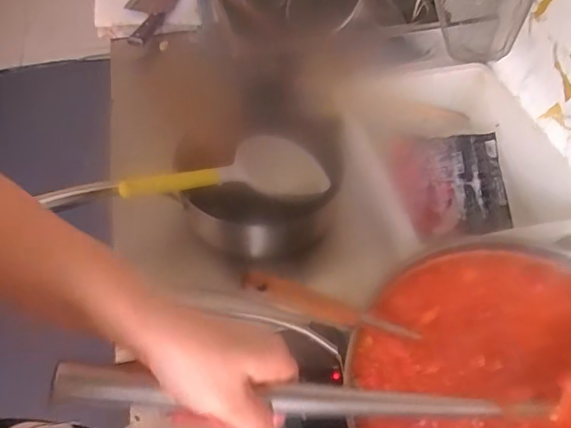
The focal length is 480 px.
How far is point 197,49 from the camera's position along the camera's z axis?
100.5cm

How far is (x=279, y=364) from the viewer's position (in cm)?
29.0

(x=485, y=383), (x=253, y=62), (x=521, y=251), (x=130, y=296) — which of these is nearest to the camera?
(x=130, y=296)

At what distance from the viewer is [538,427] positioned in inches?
16.85

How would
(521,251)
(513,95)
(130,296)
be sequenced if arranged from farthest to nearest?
(513,95)
(521,251)
(130,296)

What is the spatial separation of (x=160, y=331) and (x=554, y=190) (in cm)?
56.7

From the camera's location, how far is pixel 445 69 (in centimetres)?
73.5

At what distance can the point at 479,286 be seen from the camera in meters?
0.513

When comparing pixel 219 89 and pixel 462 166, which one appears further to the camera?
pixel 219 89

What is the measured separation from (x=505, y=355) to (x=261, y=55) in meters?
0.754

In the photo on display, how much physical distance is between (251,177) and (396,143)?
23.8 centimetres

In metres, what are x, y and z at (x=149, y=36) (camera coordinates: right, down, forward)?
(-0.268, -0.349, 0.937)

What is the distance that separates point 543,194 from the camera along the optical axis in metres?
0.632

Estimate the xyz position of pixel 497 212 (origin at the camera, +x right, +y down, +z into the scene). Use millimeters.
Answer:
(285, -2, 641)

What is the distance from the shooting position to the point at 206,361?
0.250m

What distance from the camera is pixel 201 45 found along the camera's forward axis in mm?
1004

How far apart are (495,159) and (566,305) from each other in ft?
0.866

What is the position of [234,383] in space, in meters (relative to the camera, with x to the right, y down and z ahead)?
(-0.027, 0.091, 0.255)

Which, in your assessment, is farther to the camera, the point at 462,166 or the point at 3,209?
the point at 462,166

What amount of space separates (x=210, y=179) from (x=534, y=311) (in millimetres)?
391

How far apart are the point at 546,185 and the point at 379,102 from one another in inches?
10.94

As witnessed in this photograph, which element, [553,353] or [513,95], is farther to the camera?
[513,95]

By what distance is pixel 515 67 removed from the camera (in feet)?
2.287
